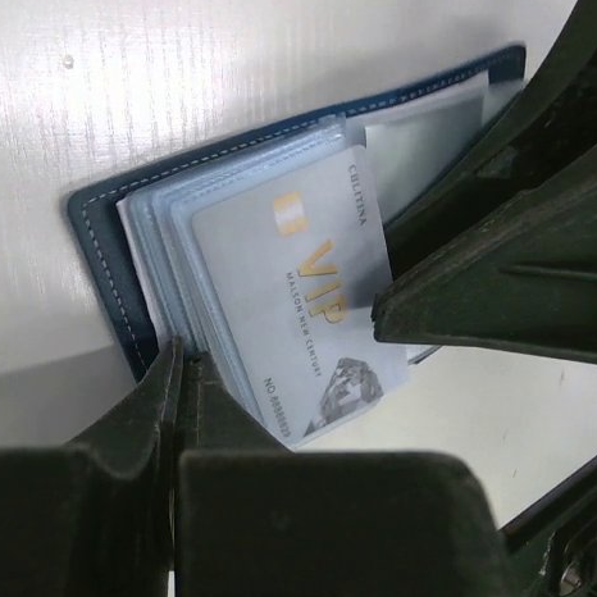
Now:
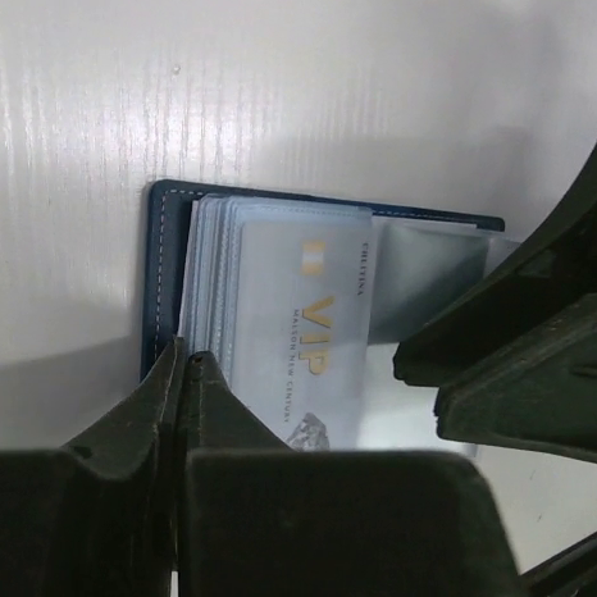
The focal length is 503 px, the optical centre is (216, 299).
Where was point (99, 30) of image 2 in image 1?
out of view
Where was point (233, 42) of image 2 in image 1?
[135, 23]
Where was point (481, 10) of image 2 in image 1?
out of view
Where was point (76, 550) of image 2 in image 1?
on the gripper
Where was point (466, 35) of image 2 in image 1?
out of view
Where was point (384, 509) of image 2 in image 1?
on the gripper
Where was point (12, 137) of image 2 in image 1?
out of view
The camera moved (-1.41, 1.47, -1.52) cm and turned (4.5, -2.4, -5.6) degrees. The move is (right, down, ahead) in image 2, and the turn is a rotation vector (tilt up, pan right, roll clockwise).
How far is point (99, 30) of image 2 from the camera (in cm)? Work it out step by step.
Same point in image 1: out of view, so can't triangulate
Estimated depth ≈ 13.2 cm
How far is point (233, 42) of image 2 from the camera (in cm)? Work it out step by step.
Same point in image 1: (135, 23)
Lens distortion: small
Without the rotation = (135, 23) rotated by (-4.5, 2.4, 5.6) degrees = (183, 68)
Parallax in x = 183 - 233 = -50 px
Pixels from centre = 183 - 216 = -33 px
Depth = (focal length · move right - pixels from centre · move ahead) / parallax = (503 · (-1.41) - (-33) · (-1.52)) / (-50) = (-709.23 - 50.16) / (-50) = -759.39 / (-50) = 15.2 cm
